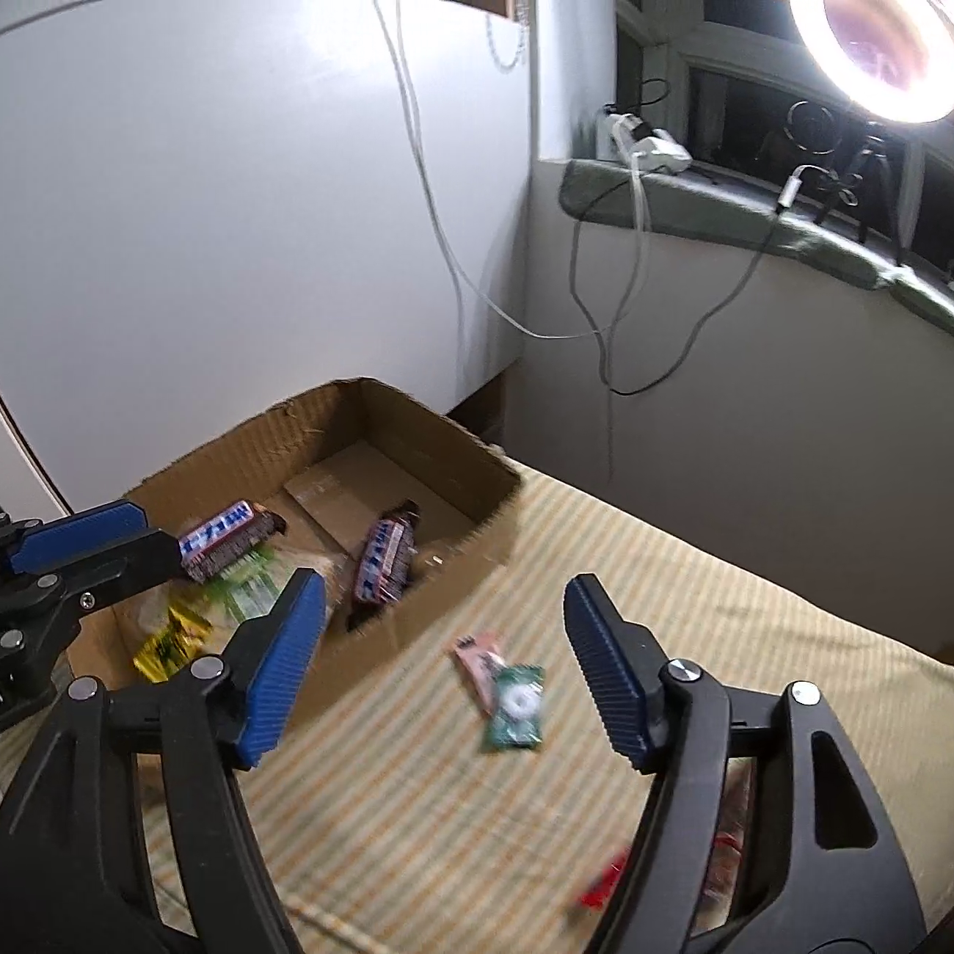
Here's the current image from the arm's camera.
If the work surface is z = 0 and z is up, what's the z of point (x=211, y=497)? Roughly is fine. 27 millimeters.
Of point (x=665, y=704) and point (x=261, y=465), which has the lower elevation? Point (x=261, y=465).
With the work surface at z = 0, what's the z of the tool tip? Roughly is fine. 118 millimeters.
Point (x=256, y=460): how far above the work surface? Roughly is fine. 32 millimeters.
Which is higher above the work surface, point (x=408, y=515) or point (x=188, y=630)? Point (x=188, y=630).
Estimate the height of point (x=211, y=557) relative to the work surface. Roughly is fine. 60 millimeters.
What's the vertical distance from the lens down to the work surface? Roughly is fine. 234 millimeters.
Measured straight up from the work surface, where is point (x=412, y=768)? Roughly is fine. 0 millimeters.
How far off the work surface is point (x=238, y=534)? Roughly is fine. 57 millimeters.
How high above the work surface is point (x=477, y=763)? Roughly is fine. 0 millimeters.
